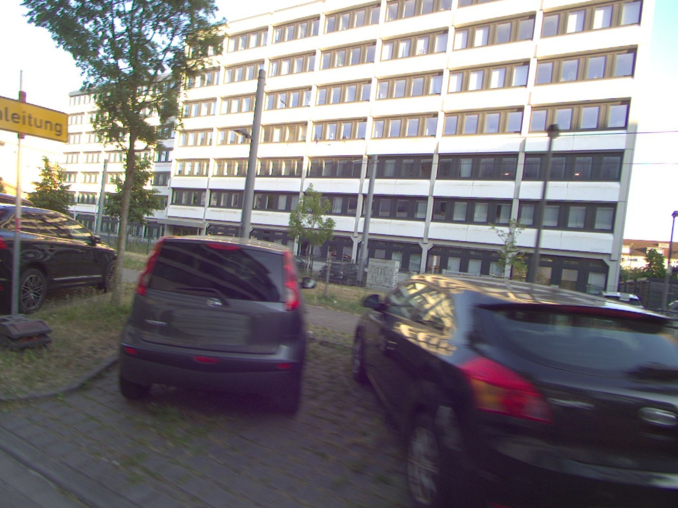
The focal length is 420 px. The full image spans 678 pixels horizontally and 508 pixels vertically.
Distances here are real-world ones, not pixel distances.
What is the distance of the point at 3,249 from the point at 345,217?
102 ft

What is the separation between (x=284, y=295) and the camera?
3.57m

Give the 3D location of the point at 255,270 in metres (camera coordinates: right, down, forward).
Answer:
(-0.71, 0.14, 3.52)

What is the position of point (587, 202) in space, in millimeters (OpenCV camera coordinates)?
(16056, -3179, 28151)

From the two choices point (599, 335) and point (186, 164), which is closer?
point (599, 335)

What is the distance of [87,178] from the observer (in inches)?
2626

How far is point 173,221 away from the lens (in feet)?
146

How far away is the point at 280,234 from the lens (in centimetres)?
4000

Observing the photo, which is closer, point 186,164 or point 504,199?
point 504,199

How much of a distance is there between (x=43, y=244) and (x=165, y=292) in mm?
4829

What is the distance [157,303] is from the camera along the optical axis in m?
3.35

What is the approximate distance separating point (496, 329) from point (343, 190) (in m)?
34.2

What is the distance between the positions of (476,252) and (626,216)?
9.11m

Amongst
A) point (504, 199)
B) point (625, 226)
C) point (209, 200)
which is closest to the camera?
point (625, 226)

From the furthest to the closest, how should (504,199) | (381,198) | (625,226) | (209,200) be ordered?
(209,200) → (381,198) → (504,199) → (625,226)

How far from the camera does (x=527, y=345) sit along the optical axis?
2.36 m

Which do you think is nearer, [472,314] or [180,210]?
[472,314]

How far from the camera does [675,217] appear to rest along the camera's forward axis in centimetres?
1632

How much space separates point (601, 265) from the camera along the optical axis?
27.9 metres

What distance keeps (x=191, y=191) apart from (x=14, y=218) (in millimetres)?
43846

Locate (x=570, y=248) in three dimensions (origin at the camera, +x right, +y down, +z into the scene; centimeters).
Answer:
(1500, -33, 2806)

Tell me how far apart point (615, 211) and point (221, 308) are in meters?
30.4

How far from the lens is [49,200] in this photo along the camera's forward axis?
40.7m
